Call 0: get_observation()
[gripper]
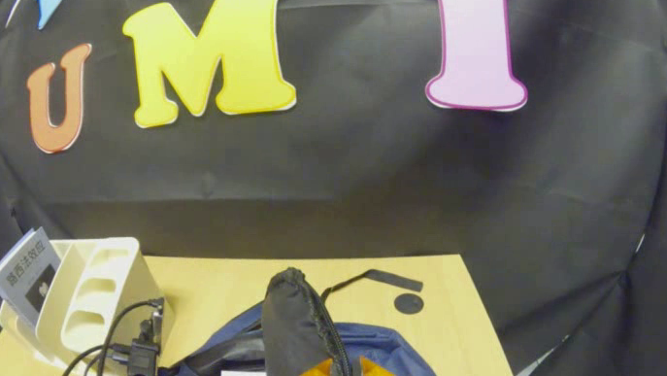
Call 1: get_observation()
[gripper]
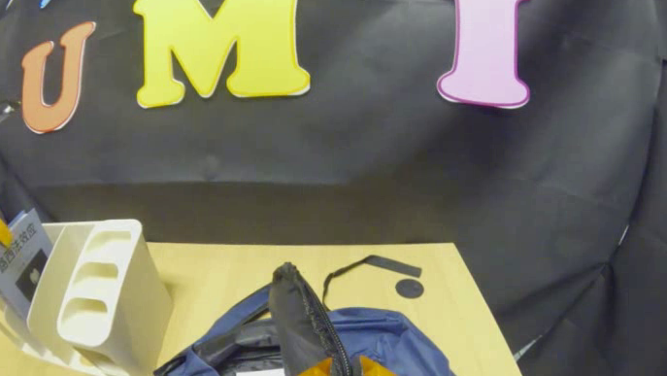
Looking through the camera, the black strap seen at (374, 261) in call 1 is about 66.2 cm away.
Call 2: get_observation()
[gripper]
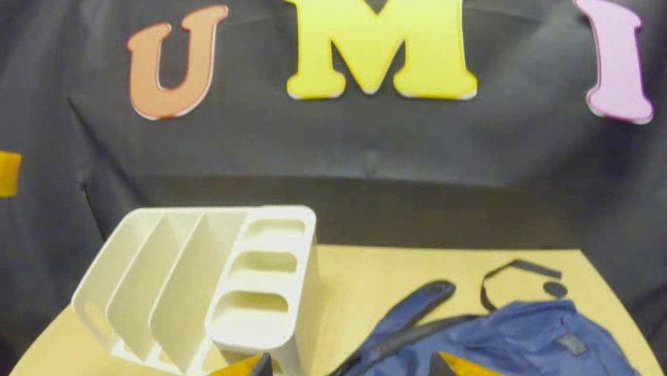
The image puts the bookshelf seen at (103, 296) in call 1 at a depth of 34.6 cm.
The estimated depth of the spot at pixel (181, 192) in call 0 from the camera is 63.7 cm.
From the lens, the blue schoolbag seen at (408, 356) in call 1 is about 37.6 cm away.
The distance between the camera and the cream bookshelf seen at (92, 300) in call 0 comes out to 37.8 cm.
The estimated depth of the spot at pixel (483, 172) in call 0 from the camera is 55.0 cm.
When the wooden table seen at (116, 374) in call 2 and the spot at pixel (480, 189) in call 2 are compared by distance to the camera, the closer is the wooden table seen at (116, 374) in call 2.
